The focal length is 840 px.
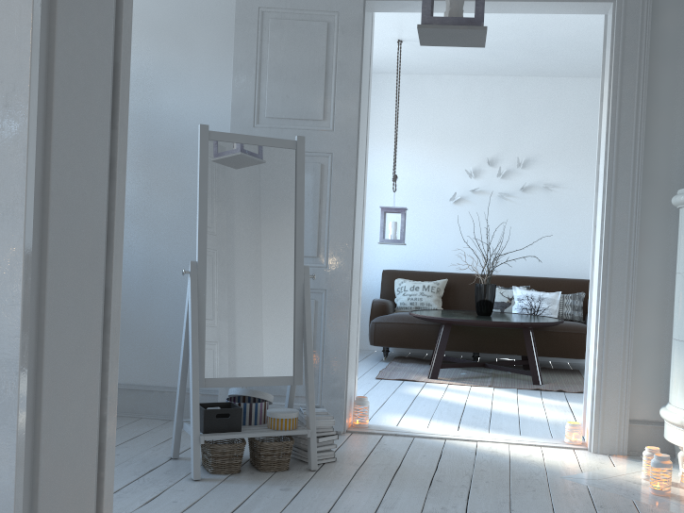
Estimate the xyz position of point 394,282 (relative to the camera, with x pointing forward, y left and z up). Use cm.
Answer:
(814, -52, -25)

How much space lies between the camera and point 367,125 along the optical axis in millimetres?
4742

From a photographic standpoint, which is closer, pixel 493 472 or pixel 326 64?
pixel 493 472

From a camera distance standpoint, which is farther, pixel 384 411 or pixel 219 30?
pixel 384 411

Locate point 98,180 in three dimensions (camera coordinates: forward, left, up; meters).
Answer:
(1.70, 0.48, 0.15)

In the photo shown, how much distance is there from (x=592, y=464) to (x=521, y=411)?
1.38m

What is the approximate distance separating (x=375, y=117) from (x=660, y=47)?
14.8 ft

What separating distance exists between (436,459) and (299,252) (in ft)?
3.89

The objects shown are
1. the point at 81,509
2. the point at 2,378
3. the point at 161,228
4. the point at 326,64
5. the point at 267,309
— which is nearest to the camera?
the point at 2,378

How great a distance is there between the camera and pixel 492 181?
8.28 m

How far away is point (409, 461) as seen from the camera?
390 centimetres

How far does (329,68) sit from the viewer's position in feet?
14.5

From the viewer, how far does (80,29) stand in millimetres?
1613

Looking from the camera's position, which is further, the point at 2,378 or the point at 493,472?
the point at 493,472

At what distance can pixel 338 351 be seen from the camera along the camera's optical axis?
4413 mm

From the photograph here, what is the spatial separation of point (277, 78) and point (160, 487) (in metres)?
2.17

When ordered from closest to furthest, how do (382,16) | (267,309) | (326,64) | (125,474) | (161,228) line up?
(125,474), (267,309), (326,64), (161,228), (382,16)

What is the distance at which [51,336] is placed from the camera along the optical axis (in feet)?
5.10

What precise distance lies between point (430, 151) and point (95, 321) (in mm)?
6932

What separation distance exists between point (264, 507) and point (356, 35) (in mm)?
2487

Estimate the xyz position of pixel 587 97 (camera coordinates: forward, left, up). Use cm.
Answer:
(810, -240, 156)

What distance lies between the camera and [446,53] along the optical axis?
24.7 ft

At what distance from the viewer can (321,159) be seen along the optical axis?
4427 mm
